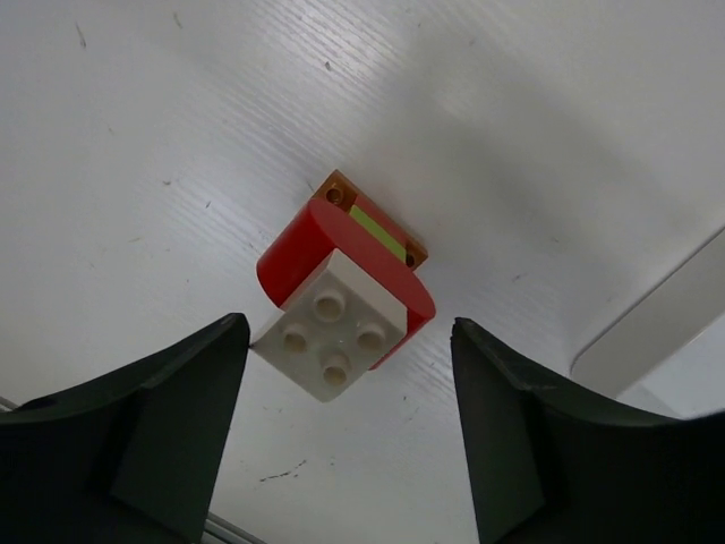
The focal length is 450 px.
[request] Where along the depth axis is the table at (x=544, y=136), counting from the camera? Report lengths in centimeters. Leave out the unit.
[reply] 20.6
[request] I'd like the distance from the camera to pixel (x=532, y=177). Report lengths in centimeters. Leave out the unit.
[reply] 21.3
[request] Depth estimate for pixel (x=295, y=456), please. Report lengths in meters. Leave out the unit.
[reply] 0.295
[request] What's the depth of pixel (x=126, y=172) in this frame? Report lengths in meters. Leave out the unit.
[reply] 0.231
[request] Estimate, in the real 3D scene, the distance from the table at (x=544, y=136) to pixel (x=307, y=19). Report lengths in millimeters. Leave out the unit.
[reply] 120
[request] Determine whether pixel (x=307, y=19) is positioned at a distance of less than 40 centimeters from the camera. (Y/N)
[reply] Y
